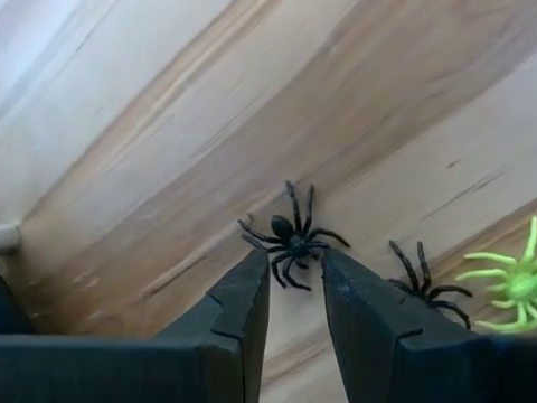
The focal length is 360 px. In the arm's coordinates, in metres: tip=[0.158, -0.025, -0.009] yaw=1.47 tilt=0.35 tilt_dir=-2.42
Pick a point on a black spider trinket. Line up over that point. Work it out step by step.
Black spider trinket: at (291, 237)
Going straight down, the gripper lands at: (302, 263)
Offset right in the picture ≈ -0.003 m
Offset up in the picture ≈ 0.009 m
Picture right, in the arm's axes = (cos(yaw), sin(yaw)) = (cos(1.47), sin(1.47)) = (0.101, 0.995)
Picture up, in the arm's axes = (-sin(yaw), cos(yaw)) = (-0.995, 0.101)
Move = offset right × picture right + offset up × picture up = -0.003 × (0.101, 0.995) + 0.009 × (-0.995, 0.101) = (-0.009, -0.002) m
New position = tip + move = (0.158, -0.025) + (-0.009, -0.002) = (0.149, -0.027) m
Length of the move = √((-0.009)² + (-0.002)²) = 0.009 m
Already lined up (within 0.02 m)? 0.009 < 0.02, so yes
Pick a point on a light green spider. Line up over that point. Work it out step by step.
Light green spider: at (527, 279)
Going straight down, the gripper lands at: (302, 263)
Offset right in the picture ≈ 0.062 m
Offset up in the picture ≈ 0.000 m
Picture right, in the arm's axes = (cos(yaw), sin(yaw)) = (cos(1.47), sin(1.47)) = (0.101, 0.995)
Picture up, in the arm's axes = (-sin(yaw), cos(yaw)) = (-0.995, 0.101)
Move = offset right × picture right + offset up × picture up = 0.062 × (0.101, 0.995) + 0.000 × (-0.995, 0.101) = (0.006, 0.062) m
New position = tip + move = (0.158, -0.025) + (0.006, 0.062) = (0.164, 0.037) m
Length of the move = √(0.006² + 0.062²) = 0.062 m
Already lined up (within 0.02 m)? 0.062 ≥ 0.02, so no
